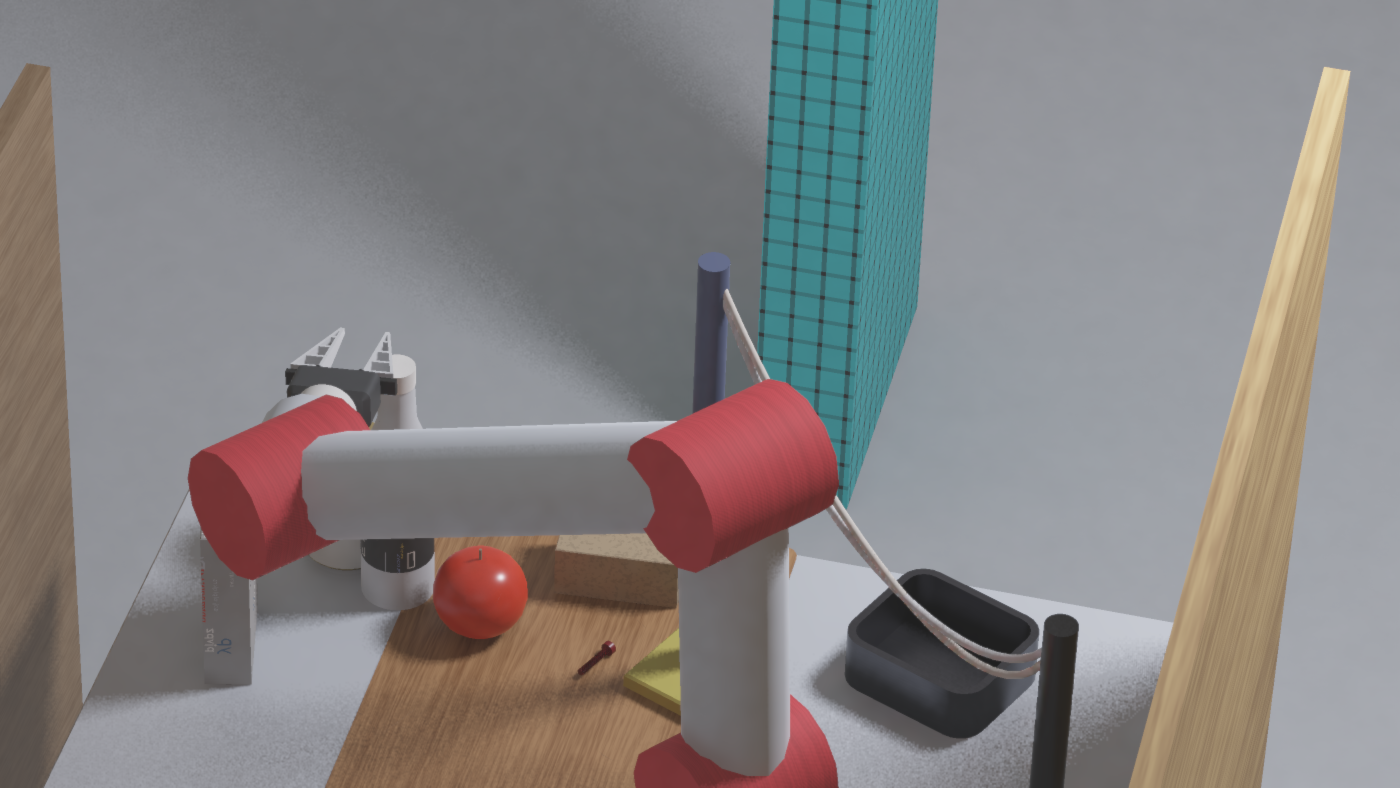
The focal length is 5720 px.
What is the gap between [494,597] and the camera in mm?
4598

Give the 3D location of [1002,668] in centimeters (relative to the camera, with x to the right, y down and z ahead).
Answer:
(24.1, 21.9, 456.3)

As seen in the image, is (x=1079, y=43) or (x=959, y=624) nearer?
(x=959, y=624)

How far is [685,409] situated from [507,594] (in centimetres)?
160.4

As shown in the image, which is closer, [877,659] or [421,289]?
[877,659]

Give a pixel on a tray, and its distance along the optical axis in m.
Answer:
[929, 668], 4.628 m

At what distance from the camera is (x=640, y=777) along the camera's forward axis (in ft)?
13.986

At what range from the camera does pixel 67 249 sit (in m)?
6.382

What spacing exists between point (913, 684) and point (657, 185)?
2.012 metres

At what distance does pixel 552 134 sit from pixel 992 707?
6.944 feet

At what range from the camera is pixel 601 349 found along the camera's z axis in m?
6.272

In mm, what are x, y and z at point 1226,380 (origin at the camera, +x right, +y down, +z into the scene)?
(576, -15, 6262)

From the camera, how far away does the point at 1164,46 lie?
265.71 inches

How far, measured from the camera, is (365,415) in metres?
4.372

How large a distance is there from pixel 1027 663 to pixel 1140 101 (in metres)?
2.154

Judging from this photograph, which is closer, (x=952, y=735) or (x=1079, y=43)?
(x=952, y=735)

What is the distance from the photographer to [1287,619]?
595.6 centimetres

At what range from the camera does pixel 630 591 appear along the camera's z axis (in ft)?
15.338
